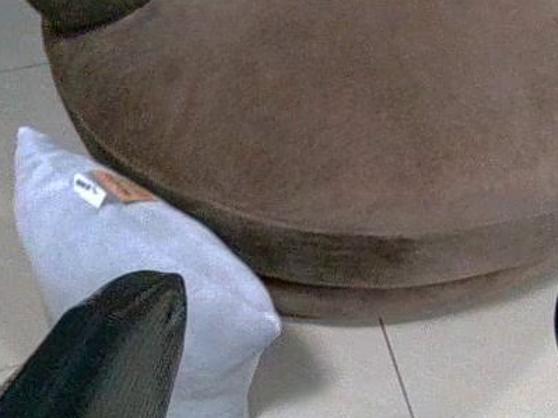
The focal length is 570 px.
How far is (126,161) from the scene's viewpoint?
21.09 inches

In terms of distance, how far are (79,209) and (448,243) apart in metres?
0.318

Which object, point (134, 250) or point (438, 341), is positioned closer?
point (134, 250)

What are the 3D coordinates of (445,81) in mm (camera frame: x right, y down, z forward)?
(146, -111, 492)

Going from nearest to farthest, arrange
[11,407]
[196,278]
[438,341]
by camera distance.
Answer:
[11,407] < [196,278] < [438,341]

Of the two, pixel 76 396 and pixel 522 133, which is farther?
pixel 522 133

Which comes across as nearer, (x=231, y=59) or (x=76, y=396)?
(x=76, y=396)

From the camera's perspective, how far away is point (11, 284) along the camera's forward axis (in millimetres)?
884

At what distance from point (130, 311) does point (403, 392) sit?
73.1 centimetres

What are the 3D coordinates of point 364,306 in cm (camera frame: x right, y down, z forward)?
(10.7, 12.4, 70.3)

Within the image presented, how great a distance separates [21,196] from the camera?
492mm

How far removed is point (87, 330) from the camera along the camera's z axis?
2.97 inches

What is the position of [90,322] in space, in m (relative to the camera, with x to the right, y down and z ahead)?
(-0.025, 0.015, 0.077)

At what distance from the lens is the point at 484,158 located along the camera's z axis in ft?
1.554

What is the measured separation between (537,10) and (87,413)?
0.569 metres

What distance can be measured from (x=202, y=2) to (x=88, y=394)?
56.0 cm

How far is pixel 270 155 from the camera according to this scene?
0.491m

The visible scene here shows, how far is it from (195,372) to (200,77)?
26.1cm

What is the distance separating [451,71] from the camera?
49.6cm

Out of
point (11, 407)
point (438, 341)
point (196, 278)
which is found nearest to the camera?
point (11, 407)

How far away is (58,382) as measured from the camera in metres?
0.066

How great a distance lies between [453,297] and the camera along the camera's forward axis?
0.705 metres

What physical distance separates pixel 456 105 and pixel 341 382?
0.434 metres
